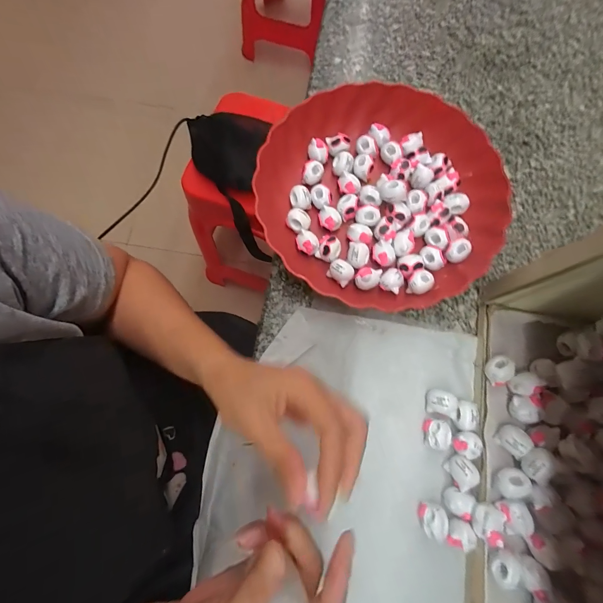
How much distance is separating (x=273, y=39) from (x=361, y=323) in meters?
1.63

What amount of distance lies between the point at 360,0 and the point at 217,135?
0.33 metres

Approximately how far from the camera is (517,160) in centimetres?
36.7

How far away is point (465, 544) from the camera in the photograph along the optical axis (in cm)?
24.6

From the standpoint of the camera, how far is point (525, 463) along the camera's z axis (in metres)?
0.25

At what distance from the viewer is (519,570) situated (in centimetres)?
23.0

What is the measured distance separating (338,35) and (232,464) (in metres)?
0.53

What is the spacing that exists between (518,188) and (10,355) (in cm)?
47.7

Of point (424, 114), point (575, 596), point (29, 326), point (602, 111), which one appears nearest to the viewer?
point (29, 326)

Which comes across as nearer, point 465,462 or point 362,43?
point 465,462

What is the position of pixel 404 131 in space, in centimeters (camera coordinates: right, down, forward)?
(11.6, -19.3, 35.1)

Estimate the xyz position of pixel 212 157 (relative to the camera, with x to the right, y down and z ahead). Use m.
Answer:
(-0.180, -0.291, 0.626)

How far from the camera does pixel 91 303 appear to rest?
248 mm

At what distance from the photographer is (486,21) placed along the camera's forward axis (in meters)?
0.42

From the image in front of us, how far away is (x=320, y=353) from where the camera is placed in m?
0.29

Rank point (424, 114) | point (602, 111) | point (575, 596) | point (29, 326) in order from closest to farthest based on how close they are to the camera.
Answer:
point (29, 326) → point (575, 596) → point (424, 114) → point (602, 111)

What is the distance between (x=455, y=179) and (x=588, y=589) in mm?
367

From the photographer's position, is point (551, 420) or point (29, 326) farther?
point (551, 420)

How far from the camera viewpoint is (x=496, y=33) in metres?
0.42

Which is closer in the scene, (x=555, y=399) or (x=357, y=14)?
(x=555, y=399)

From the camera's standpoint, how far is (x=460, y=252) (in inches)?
12.04

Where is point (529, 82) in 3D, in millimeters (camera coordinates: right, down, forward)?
(292, -281, 397)

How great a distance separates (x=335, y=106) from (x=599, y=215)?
0.32 meters
